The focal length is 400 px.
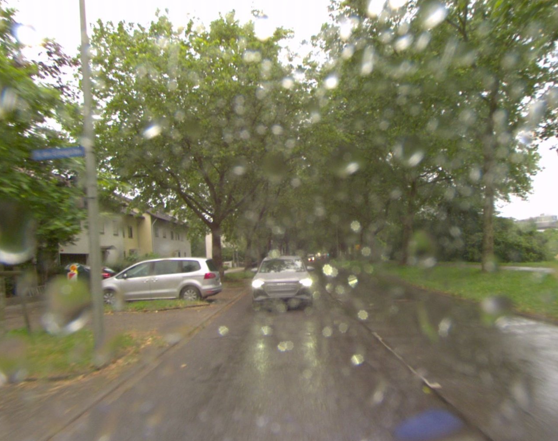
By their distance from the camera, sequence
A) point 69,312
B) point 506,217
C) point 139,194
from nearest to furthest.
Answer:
1. point 69,312
2. point 139,194
3. point 506,217

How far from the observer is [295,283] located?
11.8m

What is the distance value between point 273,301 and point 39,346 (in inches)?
235

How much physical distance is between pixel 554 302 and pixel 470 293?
338cm

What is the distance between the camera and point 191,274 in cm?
1398

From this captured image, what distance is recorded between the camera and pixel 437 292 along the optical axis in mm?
14732

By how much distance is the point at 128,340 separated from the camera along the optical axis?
8217 mm

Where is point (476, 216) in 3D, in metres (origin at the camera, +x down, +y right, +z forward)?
(-0.28, 22.09, 43.87)

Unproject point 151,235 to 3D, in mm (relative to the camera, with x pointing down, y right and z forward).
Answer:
(1842, -14355, 44997)

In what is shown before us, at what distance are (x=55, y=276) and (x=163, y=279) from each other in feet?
27.2

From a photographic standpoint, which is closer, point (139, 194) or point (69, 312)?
point (69, 312)

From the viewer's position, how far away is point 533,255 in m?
38.9

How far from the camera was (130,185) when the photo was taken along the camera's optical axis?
25535 millimetres

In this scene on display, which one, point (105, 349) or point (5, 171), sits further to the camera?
point (5, 171)

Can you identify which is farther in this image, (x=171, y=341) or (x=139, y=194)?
(x=139, y=194)

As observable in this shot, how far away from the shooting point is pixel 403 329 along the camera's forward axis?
27.6ft

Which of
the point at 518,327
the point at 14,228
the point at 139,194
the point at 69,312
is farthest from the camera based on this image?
the point at 139,194

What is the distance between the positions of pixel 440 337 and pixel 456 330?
845 mm

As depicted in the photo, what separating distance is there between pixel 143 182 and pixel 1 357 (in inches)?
746

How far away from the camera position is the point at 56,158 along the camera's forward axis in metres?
6.17

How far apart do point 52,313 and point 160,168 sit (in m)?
11.0

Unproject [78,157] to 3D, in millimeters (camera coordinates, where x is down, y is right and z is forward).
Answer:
(-918, -3020, 6174)

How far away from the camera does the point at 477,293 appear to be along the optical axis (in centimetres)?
1279
